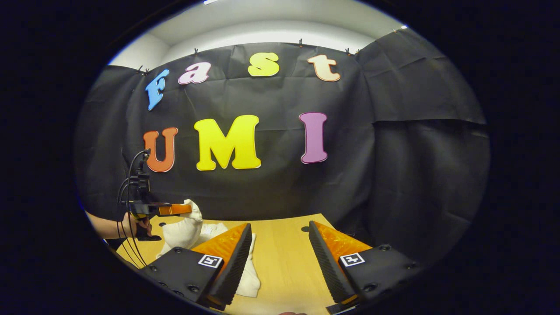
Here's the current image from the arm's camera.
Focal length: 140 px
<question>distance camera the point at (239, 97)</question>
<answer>About 677 millimetres.</answer>
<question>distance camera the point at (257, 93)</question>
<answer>It's 687 millimetres away.</answer>
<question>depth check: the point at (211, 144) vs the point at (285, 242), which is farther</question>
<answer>The point at (211, 144).</answer>
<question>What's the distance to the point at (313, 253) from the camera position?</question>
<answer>I'd say 445 millimetres.</answer>
